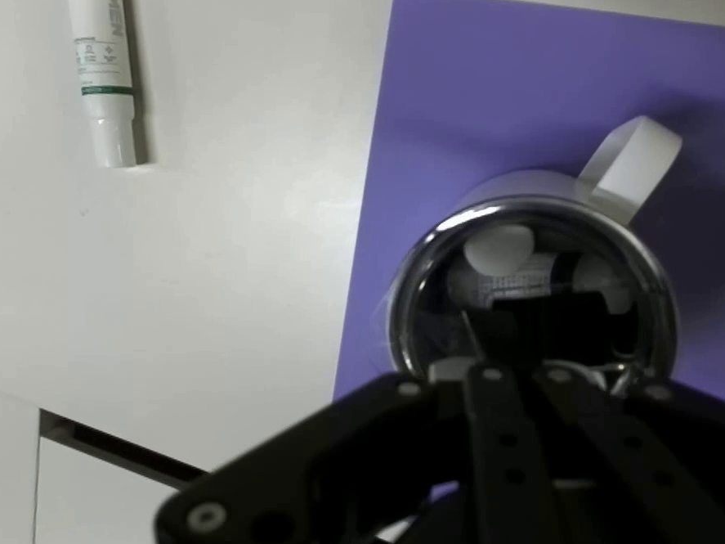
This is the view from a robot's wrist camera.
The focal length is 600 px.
**How much extra depth does point column 136, row 521 have over point column 136, row 24? Reply in plain English.**
Point column 136, row 521 is farther from the camera than point column 136, row 24 by 3.2 inches.

**Please identify which of point column 491, row 303 and point column 432, row 31 is nearest the camera. Reply in plain English.**
Of point column 491, row 303 and point column 432, row 31, nearest the camera position is point column 491, row 303.

**Can you see whether point column 486, row 172 or point column 287, row 303 is farther from the camera? Reply in plain English.**
Between point column 287, row 303 and point column 486, row 172, the one that lies farther from the camera is point column 287, row 303.

